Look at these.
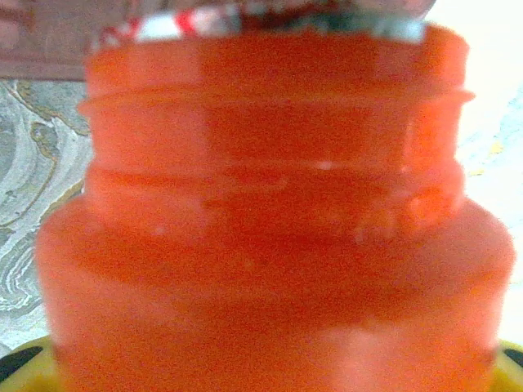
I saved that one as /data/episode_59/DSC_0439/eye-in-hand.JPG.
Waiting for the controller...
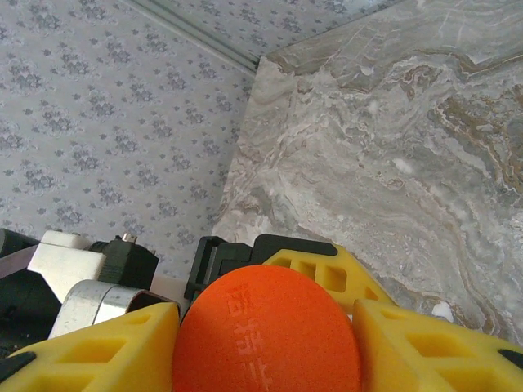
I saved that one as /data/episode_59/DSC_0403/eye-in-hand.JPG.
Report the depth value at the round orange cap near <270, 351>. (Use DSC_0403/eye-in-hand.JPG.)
7.6cm.
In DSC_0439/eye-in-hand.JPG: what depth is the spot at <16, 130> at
8.1cm.
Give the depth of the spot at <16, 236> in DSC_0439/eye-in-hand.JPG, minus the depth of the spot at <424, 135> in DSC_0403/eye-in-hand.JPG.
-30.0cm.
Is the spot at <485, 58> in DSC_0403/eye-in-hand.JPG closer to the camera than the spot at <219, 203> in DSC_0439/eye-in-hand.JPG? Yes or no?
No.
